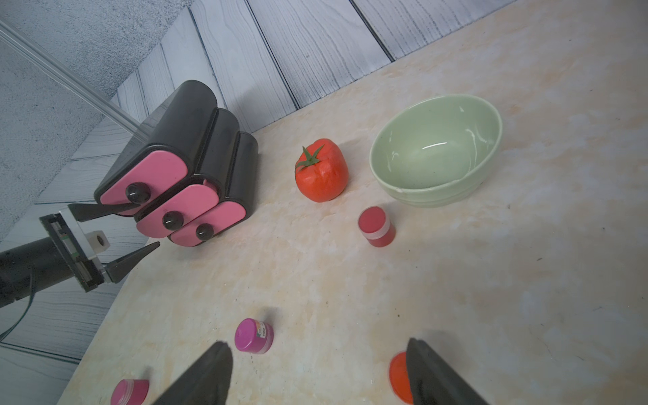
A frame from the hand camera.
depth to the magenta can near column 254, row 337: 25.0cm.
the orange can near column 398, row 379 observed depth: 16.4cm.
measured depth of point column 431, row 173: 25.1cm.
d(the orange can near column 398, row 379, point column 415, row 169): 19.4cm.
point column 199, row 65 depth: 53.0cm.
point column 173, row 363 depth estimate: 34.5cm.
